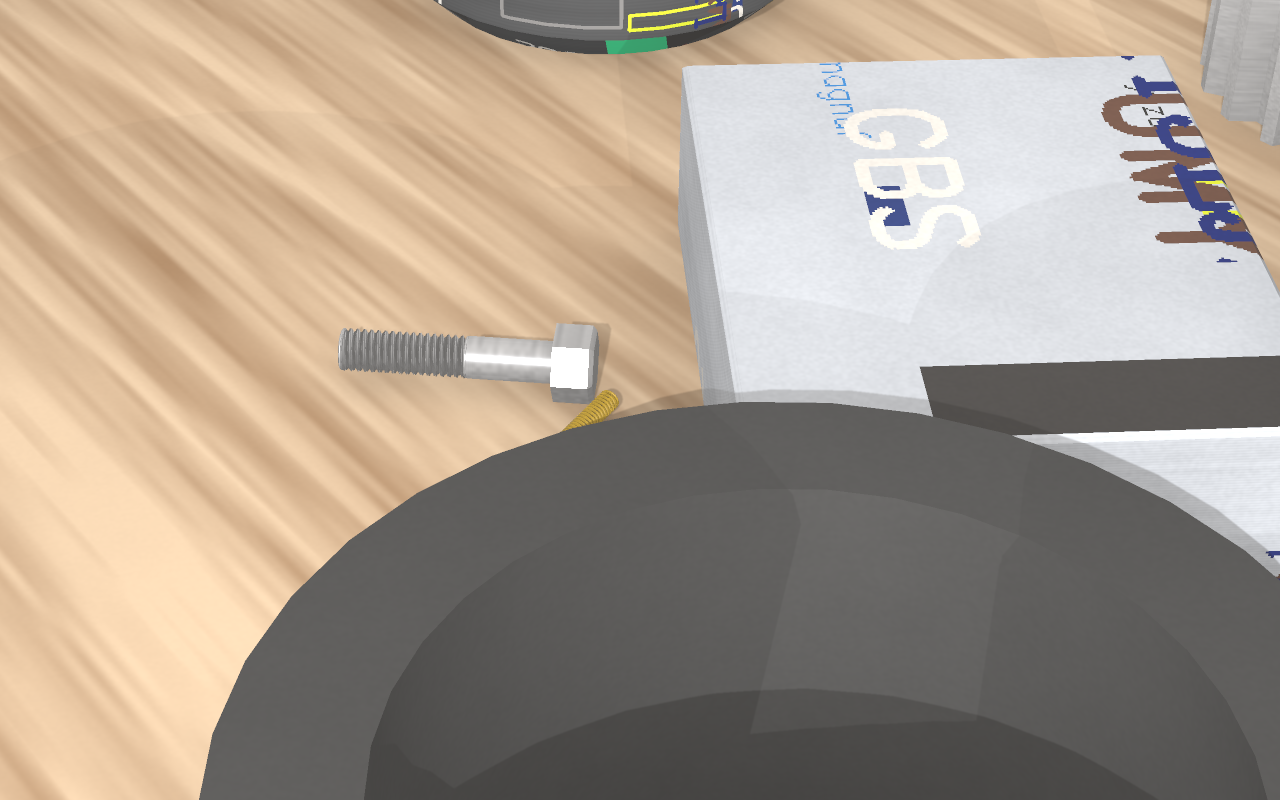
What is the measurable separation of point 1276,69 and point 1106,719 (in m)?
0.170

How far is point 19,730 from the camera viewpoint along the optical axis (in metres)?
0.261

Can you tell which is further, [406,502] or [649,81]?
[649,81]

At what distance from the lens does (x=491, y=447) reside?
0.992ft

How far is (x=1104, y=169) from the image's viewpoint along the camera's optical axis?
1.003ft

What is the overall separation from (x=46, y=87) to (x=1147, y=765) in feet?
0.759

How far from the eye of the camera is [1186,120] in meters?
0.316

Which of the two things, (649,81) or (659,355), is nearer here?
(659,355)

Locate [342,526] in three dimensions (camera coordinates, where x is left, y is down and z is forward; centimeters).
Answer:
(3.8, 1.6, 29.0)

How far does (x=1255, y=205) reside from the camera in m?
0.351

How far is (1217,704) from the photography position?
20.2 cm

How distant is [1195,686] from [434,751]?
0.231 ft

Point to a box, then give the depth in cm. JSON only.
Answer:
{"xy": [990, 264], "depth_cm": 28.8}

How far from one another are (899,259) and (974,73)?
0.049m

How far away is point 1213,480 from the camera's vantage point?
266 mm

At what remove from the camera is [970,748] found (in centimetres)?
23.7

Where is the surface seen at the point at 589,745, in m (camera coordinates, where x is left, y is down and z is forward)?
(0.005, 0.036, 0.237)

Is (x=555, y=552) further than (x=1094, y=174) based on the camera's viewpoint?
No
